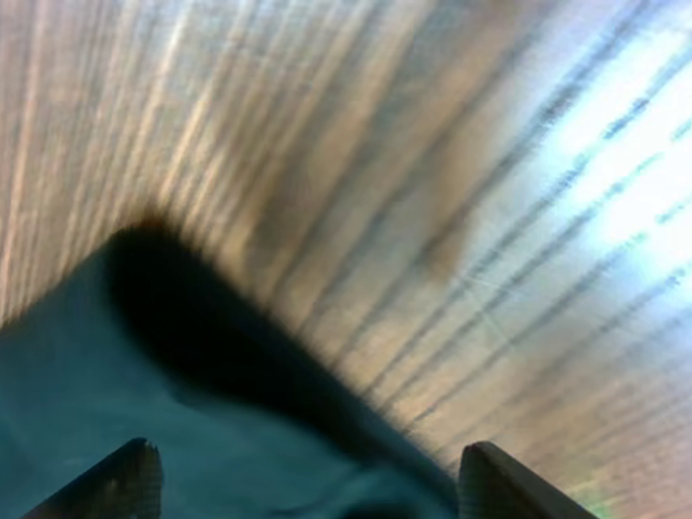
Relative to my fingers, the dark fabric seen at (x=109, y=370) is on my left.
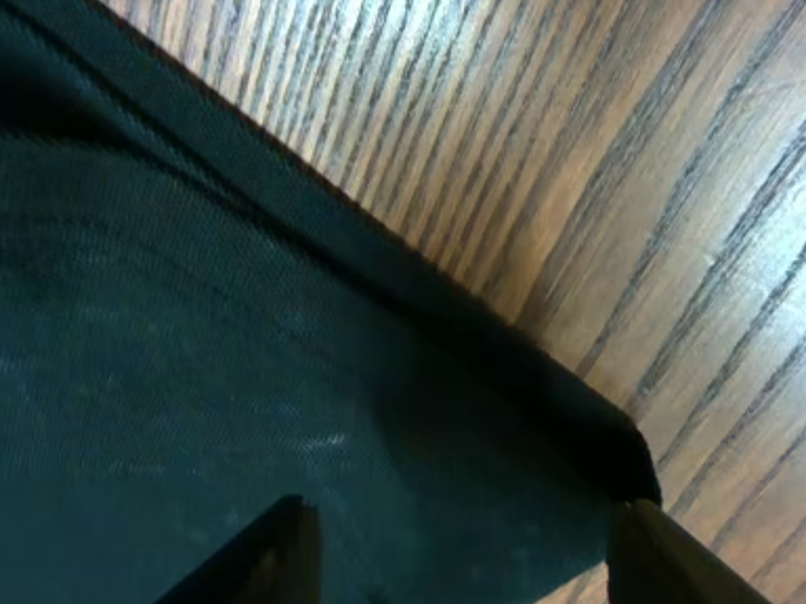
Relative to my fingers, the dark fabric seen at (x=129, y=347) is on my left.
